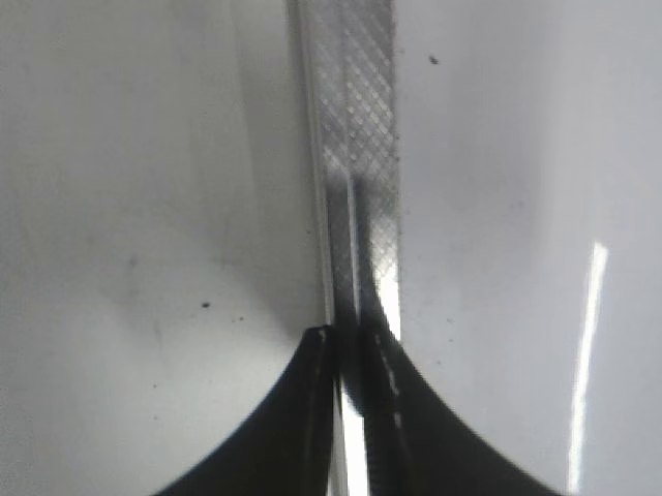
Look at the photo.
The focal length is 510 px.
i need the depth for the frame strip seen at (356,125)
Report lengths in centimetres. 10.5 centimetres
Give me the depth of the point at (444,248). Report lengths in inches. 4.8 inches
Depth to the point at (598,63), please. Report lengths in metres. 0.111 metres
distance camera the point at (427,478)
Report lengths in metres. 0.064 metres
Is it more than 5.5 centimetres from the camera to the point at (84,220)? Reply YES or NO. YES
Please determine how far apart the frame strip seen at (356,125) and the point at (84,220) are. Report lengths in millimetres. 61 millimetres
